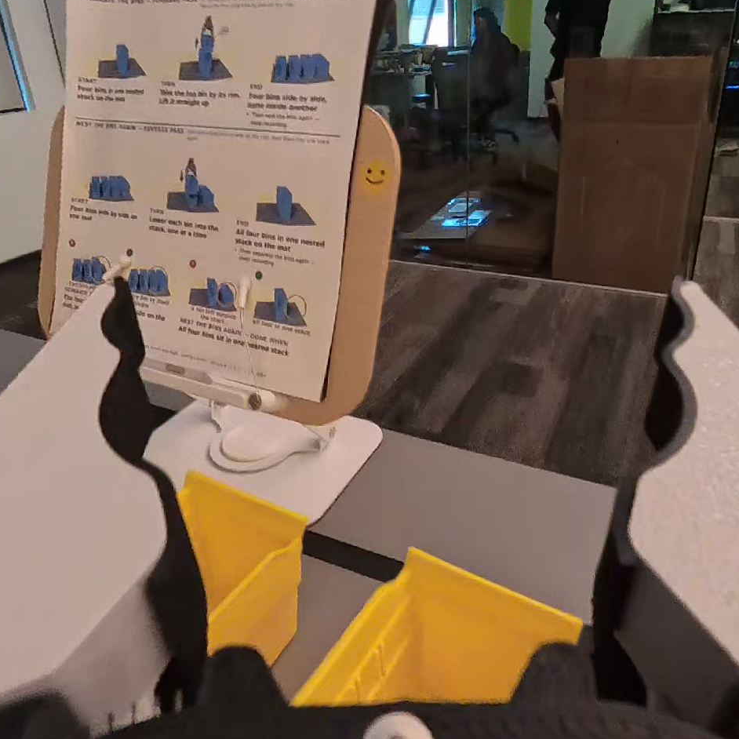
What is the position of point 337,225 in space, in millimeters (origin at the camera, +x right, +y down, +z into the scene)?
(-21, -105, 440)

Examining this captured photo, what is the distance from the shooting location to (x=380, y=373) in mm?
2195

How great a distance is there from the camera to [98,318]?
0.11 m

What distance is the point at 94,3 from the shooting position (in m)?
0.51

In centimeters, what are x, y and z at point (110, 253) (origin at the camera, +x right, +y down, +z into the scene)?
(-21.8, -10.2, 54.2)

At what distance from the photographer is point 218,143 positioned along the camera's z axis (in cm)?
47.7

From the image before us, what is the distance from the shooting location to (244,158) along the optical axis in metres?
0.47

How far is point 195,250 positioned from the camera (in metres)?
0.50

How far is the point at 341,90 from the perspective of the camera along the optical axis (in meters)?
0.42

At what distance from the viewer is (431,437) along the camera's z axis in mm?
1865

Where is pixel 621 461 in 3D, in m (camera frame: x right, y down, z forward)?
(0.691, 0.239, 1.713)

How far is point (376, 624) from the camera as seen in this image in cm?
36.2

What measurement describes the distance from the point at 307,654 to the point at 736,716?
42.9cm
